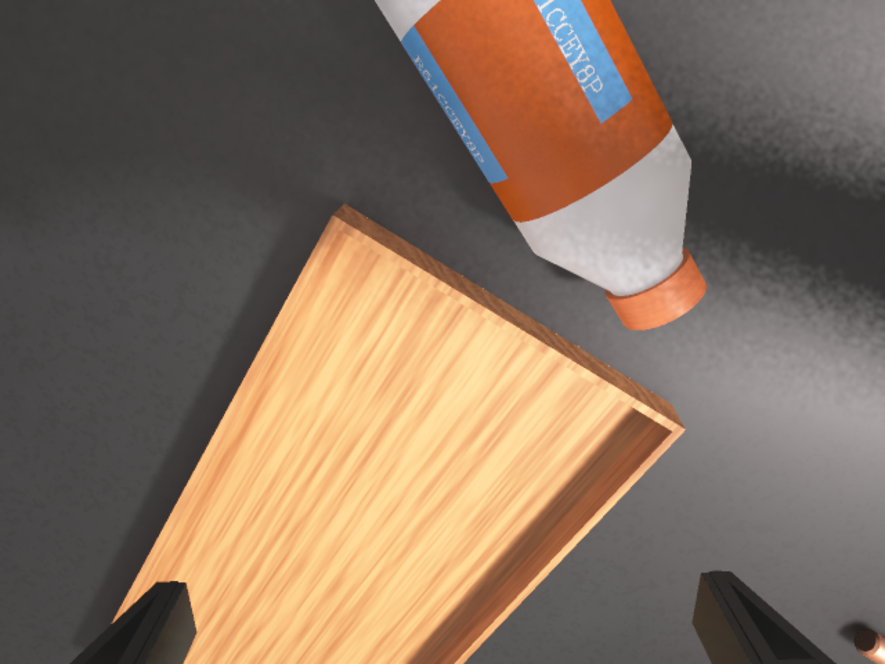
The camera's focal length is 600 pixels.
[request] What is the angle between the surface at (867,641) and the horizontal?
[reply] approx. 89 degrees
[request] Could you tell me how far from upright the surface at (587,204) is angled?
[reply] approx. 79 degrees
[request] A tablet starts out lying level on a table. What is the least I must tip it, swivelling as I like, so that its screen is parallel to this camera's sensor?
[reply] approx. 24 degrees
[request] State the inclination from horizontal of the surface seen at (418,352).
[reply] approx. 0 degrees
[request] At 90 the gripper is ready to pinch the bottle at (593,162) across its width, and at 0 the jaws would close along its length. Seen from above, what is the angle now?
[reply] approx. 57 degrees
